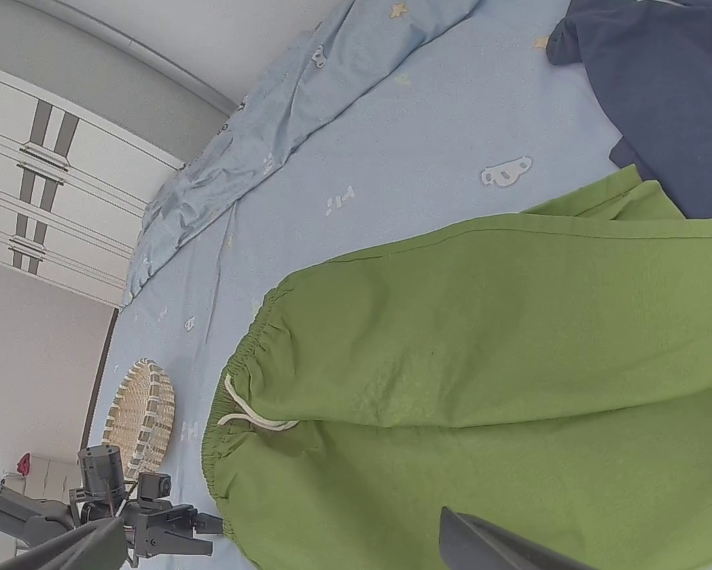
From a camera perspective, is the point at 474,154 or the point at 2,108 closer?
the point at 474,154

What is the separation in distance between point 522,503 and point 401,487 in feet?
0.311

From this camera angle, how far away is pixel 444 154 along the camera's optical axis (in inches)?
15.41

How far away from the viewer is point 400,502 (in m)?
0.236

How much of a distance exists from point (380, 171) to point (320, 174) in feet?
0.436

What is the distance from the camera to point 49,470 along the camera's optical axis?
1.828 meters

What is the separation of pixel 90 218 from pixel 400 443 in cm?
184.7

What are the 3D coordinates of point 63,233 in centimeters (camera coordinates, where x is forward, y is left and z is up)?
(144.2, 156.5, 36.6)

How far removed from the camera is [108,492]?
27.1 cm

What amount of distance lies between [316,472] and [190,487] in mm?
295

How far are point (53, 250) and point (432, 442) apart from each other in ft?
7.462

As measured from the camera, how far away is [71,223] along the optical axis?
1398mm

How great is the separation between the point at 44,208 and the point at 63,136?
0.521m

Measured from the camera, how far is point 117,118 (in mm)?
1074

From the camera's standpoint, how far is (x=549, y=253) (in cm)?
26.0

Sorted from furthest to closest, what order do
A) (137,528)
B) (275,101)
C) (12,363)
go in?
(12,363) > (275,101) > (137,528)

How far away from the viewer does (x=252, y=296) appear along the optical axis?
52.4 cm

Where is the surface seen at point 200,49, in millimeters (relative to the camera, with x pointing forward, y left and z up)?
(1332, 635, 1118)

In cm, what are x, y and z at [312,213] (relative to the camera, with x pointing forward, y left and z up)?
(51.3, 6.3, 10.8)

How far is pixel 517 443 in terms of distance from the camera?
0.212 meters

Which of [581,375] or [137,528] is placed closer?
[581,375]

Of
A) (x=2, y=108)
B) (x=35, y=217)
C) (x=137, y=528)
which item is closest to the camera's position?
(x=137, y=528)

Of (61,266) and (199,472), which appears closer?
(199,472)
